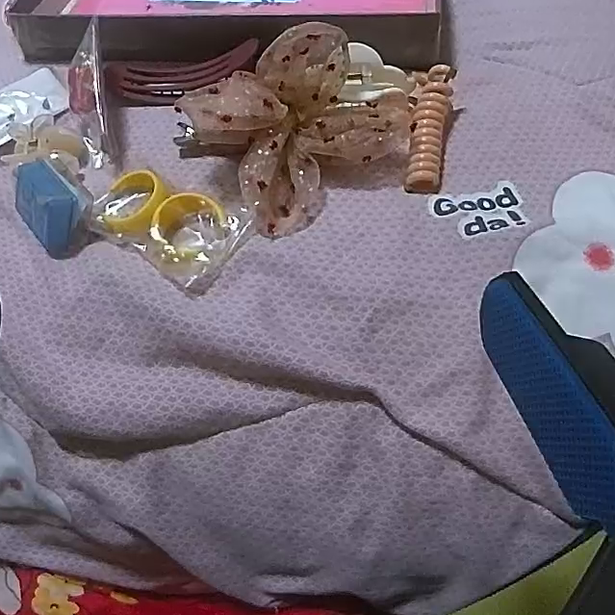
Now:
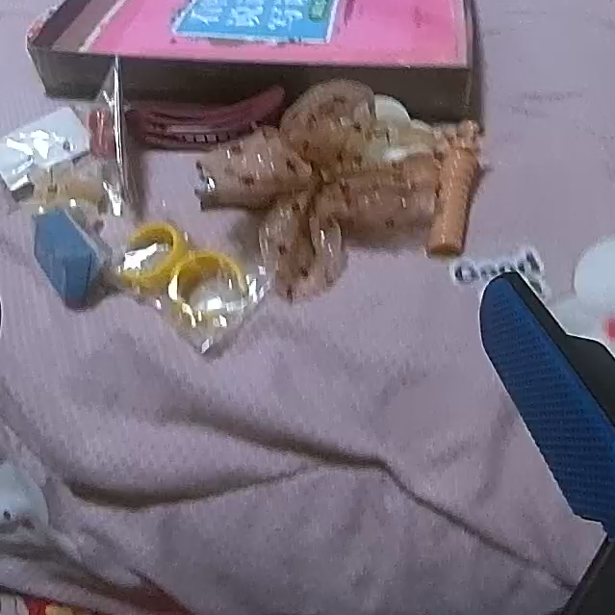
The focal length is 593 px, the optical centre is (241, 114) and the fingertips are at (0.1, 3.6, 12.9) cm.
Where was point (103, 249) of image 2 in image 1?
[85, 196]
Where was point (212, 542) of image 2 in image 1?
[203, 489]
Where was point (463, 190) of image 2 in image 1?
[438, 128]
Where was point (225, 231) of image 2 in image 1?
[205, 175]
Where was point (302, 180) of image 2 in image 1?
[279, 118]
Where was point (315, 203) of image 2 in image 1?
[292, 142]
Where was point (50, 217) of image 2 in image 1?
[31, 166]
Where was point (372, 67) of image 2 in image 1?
[344, 16]
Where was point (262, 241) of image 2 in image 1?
[241, 180]
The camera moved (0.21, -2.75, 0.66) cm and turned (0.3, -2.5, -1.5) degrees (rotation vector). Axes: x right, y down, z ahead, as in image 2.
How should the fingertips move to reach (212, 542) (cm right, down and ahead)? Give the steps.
Match in image 1: (203, 489)
Lens distortion: too large to triangulate
Depth by eye: about 21.6 cm
Right of the camera: about -1.3 cm
Down from the camera: about 19.3 cm
From the fingertips = (right, down, depth) - fingertips = (-1.3, 19.3, 21.6) - (0.1, 3.6, 12.9) = (-1.4, 15.7, 8.7) cm
Is that point where the fingertips would close? no
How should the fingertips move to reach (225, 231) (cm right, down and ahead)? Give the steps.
Match in image 1: (205, 175)
Lens distortion: small
With the camera's turn undone = (205, 175) rotated by (-0.3, 2.5, 1.5) degrees = (229, 177)
Disparity in y = 177 - 231 = -54 px
Pixels from centre = 177 - 114 = 63 px
Depth = (focal length * move down - pixels from centre * move ahead) / disparity = (593 * (-2.75) - 63 * 0.66) / (-54) = (-1630.75 - 41.58) / (-54) = -1672.33 / (-54) = 31.0 cm
Right of the camera = (x - centre x) * depth / focal length = (225 - 241) * 31.0 / 593 = -0.8 cm
Down from the camera = (y - centre y) * depth / focal length = (231 - 114) * 31.0 / 593 = 6.1 cm
From the fingertips = (right, down, depth) - fingertips = (-0.8, 6.1, 31.0) - (0.1, 3.6, 12.9) = (-0.9, 2.5, 18.1) cm
Is that point where the fingertips would close? no
